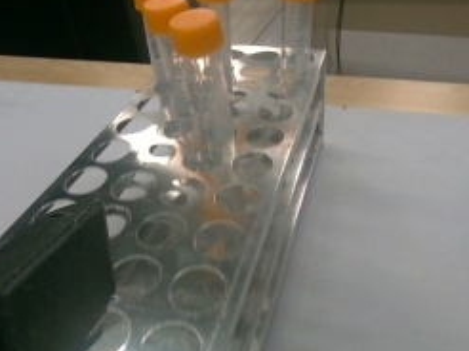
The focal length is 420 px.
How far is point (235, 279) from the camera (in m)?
0.142
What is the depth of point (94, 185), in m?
0.182
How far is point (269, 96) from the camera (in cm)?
23.1
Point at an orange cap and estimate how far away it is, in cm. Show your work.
Position in the image: (195, 27)
Endpoints: (172, 38), (220, 27)
Size in the image = sqrt((220 - 172)**2 + (38 - 27)**2) = 49 px
Physical size ~ 2.0 cm
Distance from the camera = focal length * physical size / size in the image = 420 * 2.0 / 49 = 17.1 cm
